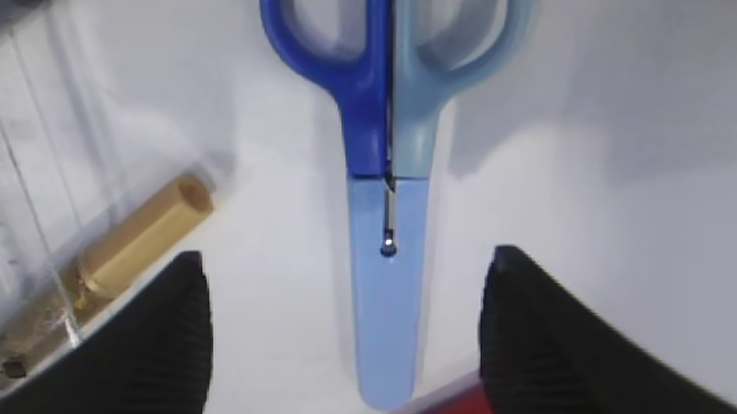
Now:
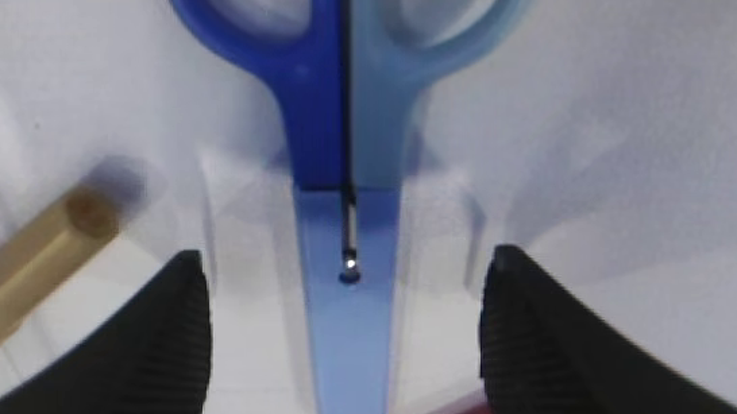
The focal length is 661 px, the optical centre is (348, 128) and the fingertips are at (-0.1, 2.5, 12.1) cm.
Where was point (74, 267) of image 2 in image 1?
[182, 234]
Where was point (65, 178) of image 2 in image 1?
[174, 167]
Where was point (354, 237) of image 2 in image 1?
[392, 218]
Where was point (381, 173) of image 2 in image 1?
[414, 165]
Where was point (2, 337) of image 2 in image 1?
[120, 291]
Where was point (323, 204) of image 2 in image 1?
[369, 190]
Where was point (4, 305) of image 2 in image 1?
[124, 264]
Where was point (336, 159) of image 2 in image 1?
[380, 154]
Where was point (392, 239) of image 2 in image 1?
[423, 219]
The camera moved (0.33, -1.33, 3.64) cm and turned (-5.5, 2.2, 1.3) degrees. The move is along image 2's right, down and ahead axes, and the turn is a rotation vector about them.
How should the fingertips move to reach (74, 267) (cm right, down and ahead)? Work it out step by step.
Match in image 1: (182, 234)
Lens distortion: small
With the camera's turn undone = (182, 234) rotated by (5.5, -2.2, -1.3) degrees = (158, 174)
Disparity in y = 174 − 267 = -93 px
Pixels from centre = 174 − 128 = 46 px
Depth = (focal length × move down − pixels from centre × move ahead) / disparity = (661 × (-1.33) − 46 × 3.64) / (-93) = (-879.13 − 167.44) / (-93) = -1046.57 / (-93) = 11.3 cm
Right of the camera = (x − centre x) × depth / focal length = (74 − 348) × 11.3 / 661 = -4.7 cm
Down from the camera = (y − centre y) × depth / focal length = (267 − 128) × 11.3 / 661 = 2.4 cm
From the fingertips = (right, down, depth) − fingertips = (-4.7, 2.4, 11.3) − (-0.1, 2.5, 12.1) = (-4.6, -0.1, -0.8) cm
If I closed now, would that point be between the fingertips? maybe
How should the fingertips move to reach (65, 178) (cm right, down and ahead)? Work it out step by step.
Match in image 1: (174, 167)
Lens distortion: small
With the camera's turn undone = (174, 167) rotated by (5.5, -2.2, -1.3) degrees = (147, 108)
Disparity in x = 147 − 65 = 82 px
Pixels from centre = 147 − 348 = -201 px
Depth = (focal length × move right − pixels from centre × move ahead) / disparity = (661 × 0.33 − (-201) × 3.64) / 82 = (218.13 − (-731.64)) / 82 = 949.77 / 82 = 11.6 cm
Right of the camera = (x − centre x) × depth / focal length = (65 − 348) × 11.6 / 661 = -5.0 cm
Down from the camera = (y − centre y) × depth / focal length = (178 − 128) × 11.6 / 661 = 0.9 cm
From the fingertips = (right, down, depth) − fingertips = (-5.0, 0.9, 11.6) − (-0.1, 2.5, 12.1) = (-4.9, -1.6, -0.5) cm
If I closed now, would that point be between the fingertips? maybe
